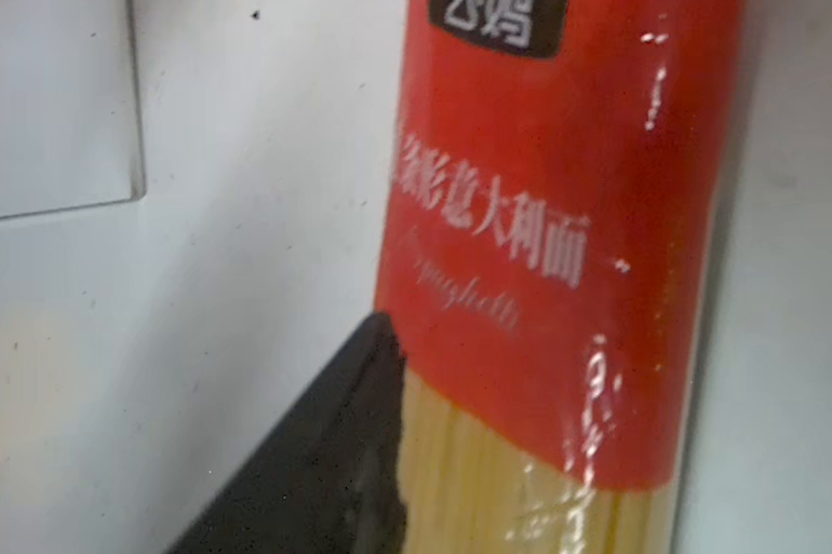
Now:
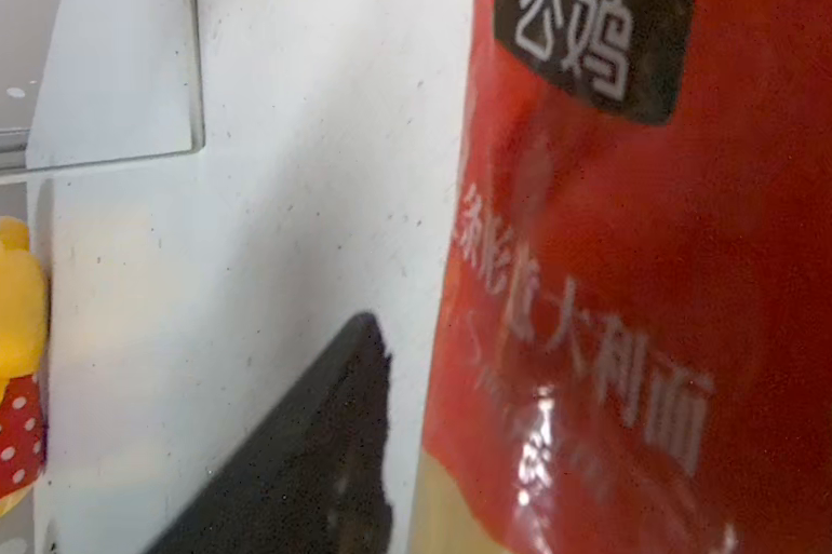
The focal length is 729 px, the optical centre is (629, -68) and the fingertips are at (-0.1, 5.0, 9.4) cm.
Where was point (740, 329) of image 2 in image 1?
[607, 183]
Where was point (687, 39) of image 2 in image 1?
[568, 2]
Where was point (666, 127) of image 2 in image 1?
[555, 61]
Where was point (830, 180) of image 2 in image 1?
[661, 84]
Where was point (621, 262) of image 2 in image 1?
[528, 156]
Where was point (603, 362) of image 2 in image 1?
[515, 229]
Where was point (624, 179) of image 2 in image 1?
[528, 100]
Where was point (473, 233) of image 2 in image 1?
[412, 170]
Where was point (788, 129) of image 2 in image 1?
[633, 52]
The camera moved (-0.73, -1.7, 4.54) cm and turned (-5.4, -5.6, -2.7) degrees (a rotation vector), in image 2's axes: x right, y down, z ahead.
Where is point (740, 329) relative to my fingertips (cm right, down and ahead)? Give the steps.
Match in image 1: (607, 183)
Lens distortion: small
Corrected for the turn = (607, 183) rotated by (5.4, 5.6, 2.7) degrees = (668, 109)
Shift in y = 109 - 329 = -220 px
Pixels from centre = 109 - (-68) = 177 px
Depth = (focal length × move down - pixels from centre × move ahead) / shift = (729 × (-1.7) - 177 × 4.54) / (-220) = (-1239.3 - 803.58) / (-220) = -2042.88 / (-220) = 9.3 cm
Right of the camera ≈ 1.4 cm
Down from the camera ≈ 4.7 cm
Offset = (right, down, depth) - fingertips = (1.4, 4.7, 9.3) - (-0.1, 5.0, 9.4) = (1.5, -0.3, -0.1) cm
Would closing now pinch that exact spot? yes
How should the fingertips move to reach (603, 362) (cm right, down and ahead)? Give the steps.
Match in image 1: (515, 229)
Lens distortion: small
Corrected for the turn = (515, 229) rotated by (5.4, 5.6, 2.7) degrees = (578, 145)
Shift in y = 145 - 362 = -217 px
Pixels from centre = 145 - (-68) = 213 px
Depth = (focal length × move down - pixels from centre × move ahead) / shift = (729 × (-1.7) - 213 × 4.54) / (-217) = (-1239.3 - 967.02) / (-217) = -2206.32 / (-217) = 10.2 cm
Right of the camera ≈ -0.4 cm
Down from the camera ≈ 5.6 cm
Offset = (right, down, depth) - fingertips = (-0.4, 5.6, 10.2) - (-0.1, 5.0, 9.4) = (-0.3, 0.6, 0.8) cm
Would closing now pinch that exact spot? yes
